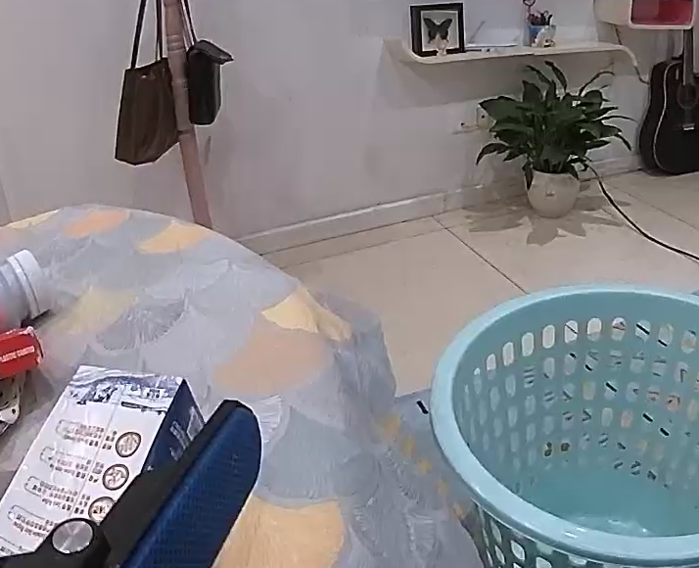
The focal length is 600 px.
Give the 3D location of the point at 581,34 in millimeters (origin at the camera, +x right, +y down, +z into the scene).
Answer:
(843, -953, 2028)

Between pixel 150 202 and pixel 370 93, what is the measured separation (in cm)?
79.3

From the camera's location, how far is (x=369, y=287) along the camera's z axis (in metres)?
1.78

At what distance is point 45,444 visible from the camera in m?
0.20

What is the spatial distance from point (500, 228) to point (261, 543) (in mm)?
1915

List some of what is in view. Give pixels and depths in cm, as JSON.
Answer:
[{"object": "blue basket", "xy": [630, 473], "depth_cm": 50.2}]

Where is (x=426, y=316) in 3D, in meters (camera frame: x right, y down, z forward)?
(0.205, 0.088, 1.610)

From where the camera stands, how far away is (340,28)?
5.852 feet

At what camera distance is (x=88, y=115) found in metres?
1.67

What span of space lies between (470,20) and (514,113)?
360 mm

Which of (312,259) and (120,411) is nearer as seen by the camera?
(120,411)

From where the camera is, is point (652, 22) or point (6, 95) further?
point (652, 22)

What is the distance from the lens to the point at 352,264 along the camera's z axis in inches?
75.09

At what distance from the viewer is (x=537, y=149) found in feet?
6.22

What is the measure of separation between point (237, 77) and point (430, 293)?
0.87 m

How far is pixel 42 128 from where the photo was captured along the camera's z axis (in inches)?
64.54

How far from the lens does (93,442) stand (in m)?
0.20

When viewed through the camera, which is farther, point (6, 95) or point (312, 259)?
point (312, 259)
